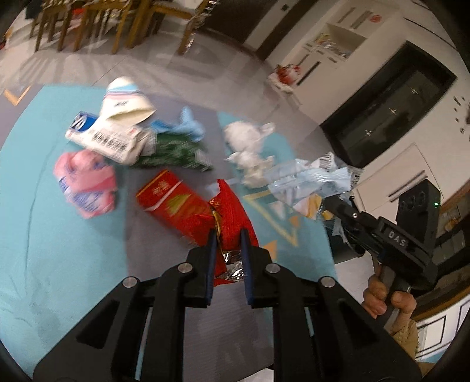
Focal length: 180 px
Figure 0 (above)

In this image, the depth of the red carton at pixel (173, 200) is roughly 22.1 cm.
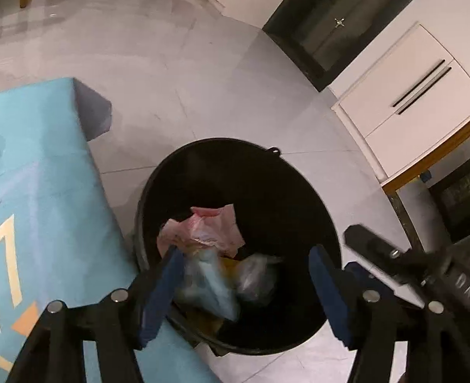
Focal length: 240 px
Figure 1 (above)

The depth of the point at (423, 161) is 111.0 cm.
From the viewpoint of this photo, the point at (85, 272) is 15.8 cm away.
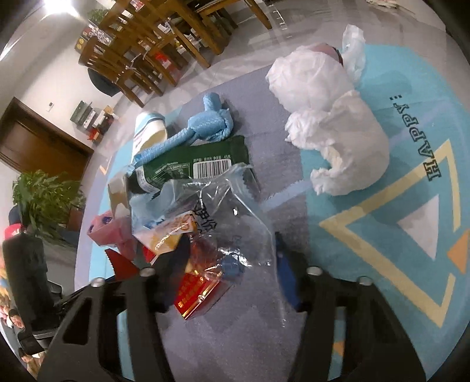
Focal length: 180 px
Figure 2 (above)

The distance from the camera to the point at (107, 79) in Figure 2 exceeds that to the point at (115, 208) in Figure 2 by 139.5 cm.
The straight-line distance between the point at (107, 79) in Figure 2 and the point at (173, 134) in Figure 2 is 241.5 cm.
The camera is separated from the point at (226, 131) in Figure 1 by 85.2 cm.
